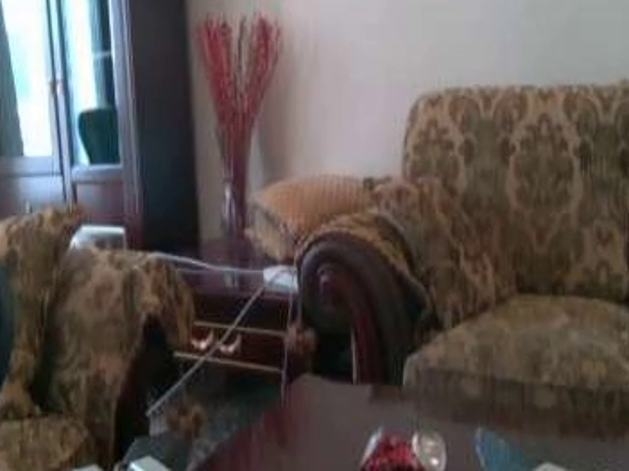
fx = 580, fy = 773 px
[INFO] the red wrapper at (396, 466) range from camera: 78 centimeters
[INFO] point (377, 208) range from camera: 167 centimeters
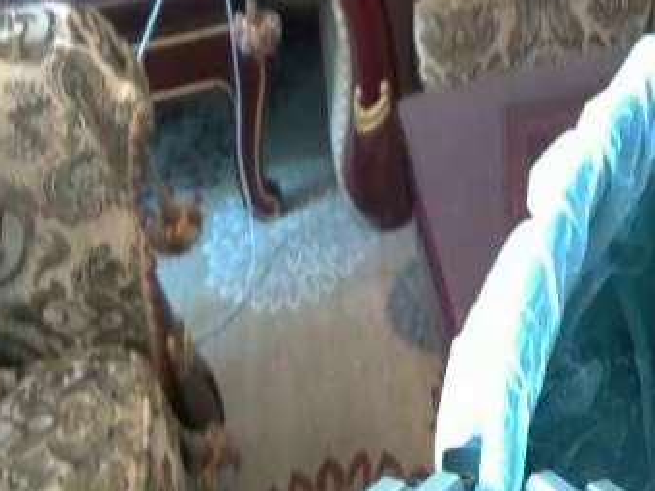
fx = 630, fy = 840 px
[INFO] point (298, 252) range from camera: 150 centimeters
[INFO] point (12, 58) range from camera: 82 centimeters
